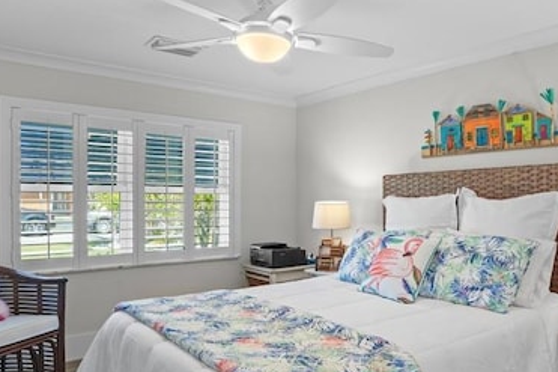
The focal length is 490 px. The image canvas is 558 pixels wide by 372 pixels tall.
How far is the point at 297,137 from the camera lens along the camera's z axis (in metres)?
5.43

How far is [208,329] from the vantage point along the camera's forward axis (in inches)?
88.5

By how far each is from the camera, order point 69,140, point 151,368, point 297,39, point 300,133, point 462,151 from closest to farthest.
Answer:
1. point 151,368
2. point 297,39
3. point 462,151
4. point 69,140
5. point 300,133

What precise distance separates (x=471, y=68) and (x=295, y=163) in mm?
2359

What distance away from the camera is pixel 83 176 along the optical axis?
427cm

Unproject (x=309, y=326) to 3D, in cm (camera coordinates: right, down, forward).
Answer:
(14, 65, 223)

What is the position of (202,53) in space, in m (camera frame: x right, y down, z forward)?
(-0.56, -1.00, 3.90)

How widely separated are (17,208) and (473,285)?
3.39m

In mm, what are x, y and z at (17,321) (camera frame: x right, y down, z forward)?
(-1664, 885, 3440)

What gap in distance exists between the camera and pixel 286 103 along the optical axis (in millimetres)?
5359

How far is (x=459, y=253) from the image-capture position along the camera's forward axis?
2712 millimetres

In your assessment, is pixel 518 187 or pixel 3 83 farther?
pixel 3 83

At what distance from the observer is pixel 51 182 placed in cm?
415

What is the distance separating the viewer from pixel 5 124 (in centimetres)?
403

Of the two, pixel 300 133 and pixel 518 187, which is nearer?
pixel 518 187

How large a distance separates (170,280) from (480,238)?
294 centimetres

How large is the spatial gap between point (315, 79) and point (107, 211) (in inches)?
84.0

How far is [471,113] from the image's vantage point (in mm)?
3504

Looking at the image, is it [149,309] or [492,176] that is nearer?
[149,309]

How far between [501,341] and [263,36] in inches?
70.6

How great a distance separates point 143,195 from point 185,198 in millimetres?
381

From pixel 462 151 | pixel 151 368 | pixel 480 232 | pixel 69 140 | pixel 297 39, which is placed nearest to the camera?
pixel 151 368

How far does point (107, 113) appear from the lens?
4388 millimetres
